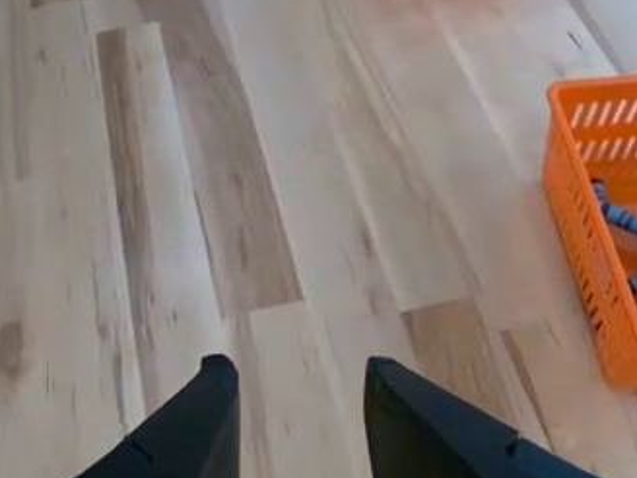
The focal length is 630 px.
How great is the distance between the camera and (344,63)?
0.411 metres

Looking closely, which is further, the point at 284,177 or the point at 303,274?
the point at 284,177

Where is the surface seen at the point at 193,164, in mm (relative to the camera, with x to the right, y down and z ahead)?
(-74, -44, 367)

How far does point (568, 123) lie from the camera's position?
33.4 centimetres

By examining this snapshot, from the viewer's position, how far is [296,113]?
38.8 centimetres

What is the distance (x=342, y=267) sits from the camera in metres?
0.334

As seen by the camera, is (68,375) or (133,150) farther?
(133,150)

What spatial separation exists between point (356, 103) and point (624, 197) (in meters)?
0.157

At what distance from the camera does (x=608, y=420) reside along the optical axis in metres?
0.296

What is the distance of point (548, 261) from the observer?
1.113ft

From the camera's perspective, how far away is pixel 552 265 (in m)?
0.338

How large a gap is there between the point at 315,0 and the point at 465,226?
19.9 centimetres

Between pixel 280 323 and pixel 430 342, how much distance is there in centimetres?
7.4

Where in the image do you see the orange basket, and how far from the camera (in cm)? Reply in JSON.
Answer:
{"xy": [591, 121], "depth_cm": 33.7}

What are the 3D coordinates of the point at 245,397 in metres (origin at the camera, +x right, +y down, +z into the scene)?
(-0.035, 0.076, 0.295)

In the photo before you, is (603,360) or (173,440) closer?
(173,440)

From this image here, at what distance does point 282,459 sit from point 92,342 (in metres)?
0.112

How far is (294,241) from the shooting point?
341mm
